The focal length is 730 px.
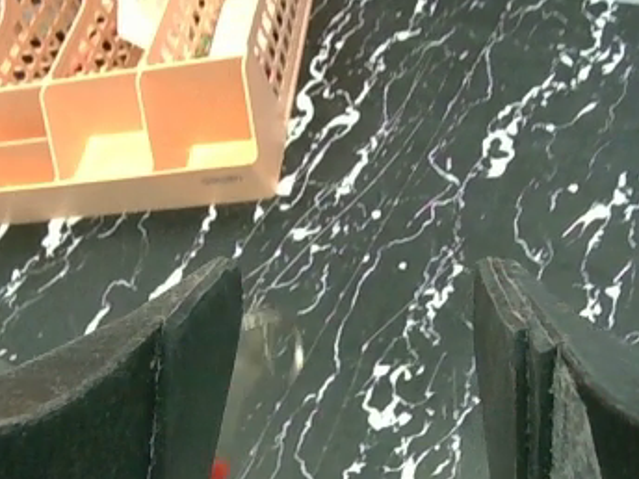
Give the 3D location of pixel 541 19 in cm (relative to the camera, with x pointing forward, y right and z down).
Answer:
(57.4, 18.2, -18.0)

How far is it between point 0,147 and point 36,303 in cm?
12.4

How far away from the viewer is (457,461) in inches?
15.76

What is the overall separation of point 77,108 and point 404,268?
28.4 cm

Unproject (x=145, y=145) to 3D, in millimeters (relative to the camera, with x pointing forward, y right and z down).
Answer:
(589, -136, -75)

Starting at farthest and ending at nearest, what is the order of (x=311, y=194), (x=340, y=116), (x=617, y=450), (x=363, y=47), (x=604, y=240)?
(x=363, y=47) > (x=340, y=116) > (x=311, y=194) > (x=604, y=240) > (x=617, y=450)

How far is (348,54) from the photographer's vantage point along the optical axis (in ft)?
2.031

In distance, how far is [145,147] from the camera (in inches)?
23.16

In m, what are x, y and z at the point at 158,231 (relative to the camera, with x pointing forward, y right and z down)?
(0.566, -0.120, -0.007)

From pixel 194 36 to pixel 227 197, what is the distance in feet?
0.530

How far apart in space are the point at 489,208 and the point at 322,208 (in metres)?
0.121

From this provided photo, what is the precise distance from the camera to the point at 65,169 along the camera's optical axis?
578 mm

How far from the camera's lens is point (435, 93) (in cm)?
56.3

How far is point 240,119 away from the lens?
56.6 centimetres

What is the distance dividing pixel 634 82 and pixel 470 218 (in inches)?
6.48

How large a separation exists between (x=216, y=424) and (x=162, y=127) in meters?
0.452

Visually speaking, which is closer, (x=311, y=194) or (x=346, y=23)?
(x=311, y=194)

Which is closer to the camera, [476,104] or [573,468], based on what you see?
[573,468]

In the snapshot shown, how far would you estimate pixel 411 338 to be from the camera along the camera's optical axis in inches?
17.75

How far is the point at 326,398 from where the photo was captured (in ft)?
1.465

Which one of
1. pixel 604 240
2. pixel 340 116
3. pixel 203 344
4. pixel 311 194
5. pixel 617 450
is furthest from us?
pixel 340 116

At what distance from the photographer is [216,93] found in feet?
1.788
